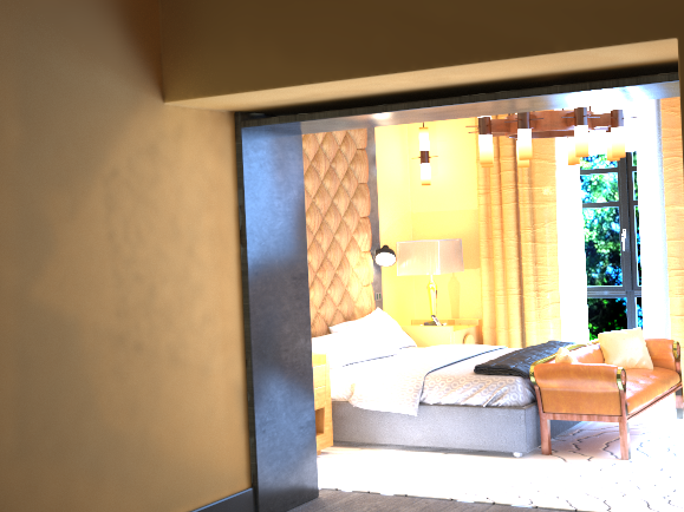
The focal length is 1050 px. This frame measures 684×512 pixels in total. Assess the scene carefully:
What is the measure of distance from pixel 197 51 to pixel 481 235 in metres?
4.74

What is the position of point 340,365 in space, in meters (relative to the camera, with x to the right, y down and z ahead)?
(-0.01, 0.80, 7.67)

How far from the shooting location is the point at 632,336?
25.5 feet

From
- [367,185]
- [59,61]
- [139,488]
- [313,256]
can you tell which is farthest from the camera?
[367,185]

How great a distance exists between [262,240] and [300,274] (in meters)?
0.41

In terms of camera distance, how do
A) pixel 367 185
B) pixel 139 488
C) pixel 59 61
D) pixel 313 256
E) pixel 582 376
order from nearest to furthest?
pixel 59 61
pixel 139 488
pixel 582 376
pixel 313 256
pixel 367 185

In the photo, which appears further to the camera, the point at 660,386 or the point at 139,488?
the point at 660,386

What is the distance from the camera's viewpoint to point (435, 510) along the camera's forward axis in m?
5.69

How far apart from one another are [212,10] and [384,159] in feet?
15.2

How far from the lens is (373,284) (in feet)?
30.0

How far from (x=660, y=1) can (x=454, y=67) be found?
0.90 m

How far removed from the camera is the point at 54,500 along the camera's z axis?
449cm

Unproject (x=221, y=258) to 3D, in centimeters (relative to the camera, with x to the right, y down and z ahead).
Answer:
(-62, 1, 548)

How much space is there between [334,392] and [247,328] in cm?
202

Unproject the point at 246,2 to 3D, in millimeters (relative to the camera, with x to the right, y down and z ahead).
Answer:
(-440, -1171, 4857)

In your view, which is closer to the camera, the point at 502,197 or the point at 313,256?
the point at 313,256

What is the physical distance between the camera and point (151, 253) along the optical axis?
16.5ft

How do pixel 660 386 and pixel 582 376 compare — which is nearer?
pixel 582 376

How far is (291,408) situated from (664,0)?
10.3ft

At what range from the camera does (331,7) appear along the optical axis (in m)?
4.62

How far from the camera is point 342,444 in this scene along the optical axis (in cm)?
757

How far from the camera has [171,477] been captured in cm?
511

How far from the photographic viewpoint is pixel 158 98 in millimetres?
5107
